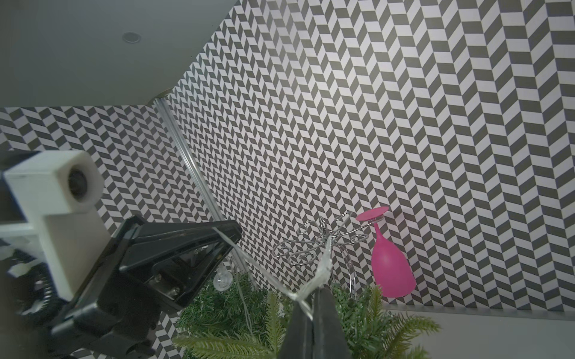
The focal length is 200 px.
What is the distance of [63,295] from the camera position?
13.1 cm

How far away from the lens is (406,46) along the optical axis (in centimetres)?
38.6

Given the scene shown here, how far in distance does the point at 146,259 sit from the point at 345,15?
1.691ft

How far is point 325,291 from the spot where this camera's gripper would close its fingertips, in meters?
0.016

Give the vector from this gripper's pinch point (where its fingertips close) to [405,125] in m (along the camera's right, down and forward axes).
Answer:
(0.243, -0.163, 0.336)

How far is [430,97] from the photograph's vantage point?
395 millimetres

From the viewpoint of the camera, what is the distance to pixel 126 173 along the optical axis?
0.733m

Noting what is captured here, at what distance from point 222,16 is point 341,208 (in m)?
0.596

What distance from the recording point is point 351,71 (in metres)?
0.449

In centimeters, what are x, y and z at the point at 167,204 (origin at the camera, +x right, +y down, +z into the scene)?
(-50.4, 8.5, 81.7)

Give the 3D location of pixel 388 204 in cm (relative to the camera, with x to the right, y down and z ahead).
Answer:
(24.6, 5.4, 51.2)

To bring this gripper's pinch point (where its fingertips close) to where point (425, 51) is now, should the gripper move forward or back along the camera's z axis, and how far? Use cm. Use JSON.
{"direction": "forward", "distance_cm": 28.0}

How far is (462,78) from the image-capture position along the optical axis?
0.362 m

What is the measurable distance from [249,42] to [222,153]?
369 millimetres

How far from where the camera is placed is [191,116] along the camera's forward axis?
2.625ft

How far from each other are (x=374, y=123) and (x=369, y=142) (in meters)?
0.042

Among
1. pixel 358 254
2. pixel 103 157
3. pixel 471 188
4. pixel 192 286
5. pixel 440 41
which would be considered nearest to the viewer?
pixel 192 286

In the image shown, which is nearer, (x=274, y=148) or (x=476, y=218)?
(x=476, y=218)

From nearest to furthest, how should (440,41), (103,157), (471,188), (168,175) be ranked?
(440,41) → (471,188) → (103,157) → (168,175)

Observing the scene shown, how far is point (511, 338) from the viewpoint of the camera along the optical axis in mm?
414

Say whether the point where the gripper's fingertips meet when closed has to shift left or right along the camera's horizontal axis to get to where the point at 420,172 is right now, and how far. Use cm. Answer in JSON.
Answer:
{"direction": "right", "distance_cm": 28.5}

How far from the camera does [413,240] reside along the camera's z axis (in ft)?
1.676

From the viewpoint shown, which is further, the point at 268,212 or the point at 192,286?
the point at 268,212

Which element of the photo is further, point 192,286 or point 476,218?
point 476,218

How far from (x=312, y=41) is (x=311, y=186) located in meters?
0.350

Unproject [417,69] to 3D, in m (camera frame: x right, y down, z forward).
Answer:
(0.243, -0.203, 0.391)

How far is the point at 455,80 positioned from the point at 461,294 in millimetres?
469
